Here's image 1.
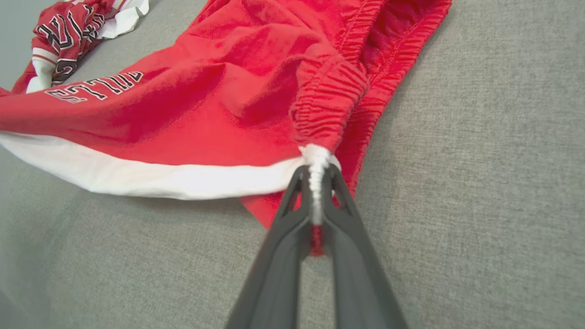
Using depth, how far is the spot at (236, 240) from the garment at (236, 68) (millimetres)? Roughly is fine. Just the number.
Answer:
101
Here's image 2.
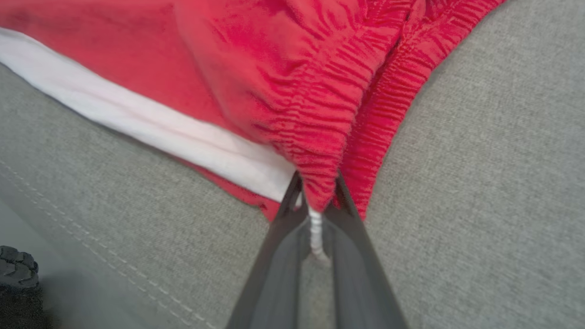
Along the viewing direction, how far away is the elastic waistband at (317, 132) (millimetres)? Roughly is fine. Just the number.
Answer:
89
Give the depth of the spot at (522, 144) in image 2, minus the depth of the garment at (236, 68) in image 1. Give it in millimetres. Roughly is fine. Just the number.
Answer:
-71
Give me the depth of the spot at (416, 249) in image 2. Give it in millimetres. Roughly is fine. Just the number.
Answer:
100
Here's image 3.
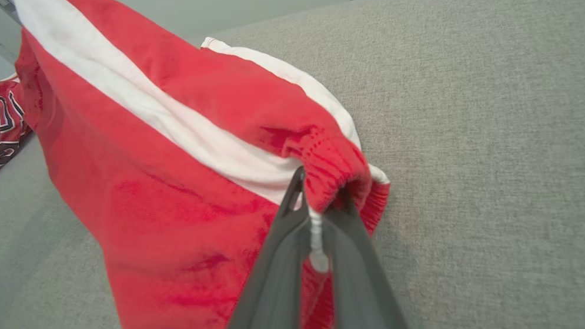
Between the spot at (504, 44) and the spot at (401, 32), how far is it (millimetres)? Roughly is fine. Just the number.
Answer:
74
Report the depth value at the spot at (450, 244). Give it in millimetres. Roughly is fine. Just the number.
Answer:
126
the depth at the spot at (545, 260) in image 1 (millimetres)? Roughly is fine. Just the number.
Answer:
96
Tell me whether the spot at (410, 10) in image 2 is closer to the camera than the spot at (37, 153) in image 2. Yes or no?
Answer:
yes
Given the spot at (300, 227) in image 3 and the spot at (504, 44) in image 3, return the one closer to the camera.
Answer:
spot at (300, 227) in image 3
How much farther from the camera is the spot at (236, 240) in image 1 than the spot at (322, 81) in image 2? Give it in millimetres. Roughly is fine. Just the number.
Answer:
61
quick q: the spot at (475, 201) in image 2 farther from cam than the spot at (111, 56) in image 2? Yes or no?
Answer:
no
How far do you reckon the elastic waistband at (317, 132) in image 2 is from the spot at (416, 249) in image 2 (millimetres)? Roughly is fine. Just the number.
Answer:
54
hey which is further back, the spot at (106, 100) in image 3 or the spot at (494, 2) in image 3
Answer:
spot at (494, 2) in image 3
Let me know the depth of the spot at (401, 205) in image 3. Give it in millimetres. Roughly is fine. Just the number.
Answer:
143
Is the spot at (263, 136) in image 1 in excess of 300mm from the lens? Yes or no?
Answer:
no
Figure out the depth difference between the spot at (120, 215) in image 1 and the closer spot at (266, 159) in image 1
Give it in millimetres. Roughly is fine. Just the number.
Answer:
58
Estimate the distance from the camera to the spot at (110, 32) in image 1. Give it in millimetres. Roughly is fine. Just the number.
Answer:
417
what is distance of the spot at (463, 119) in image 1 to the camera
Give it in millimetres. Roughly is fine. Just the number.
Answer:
129
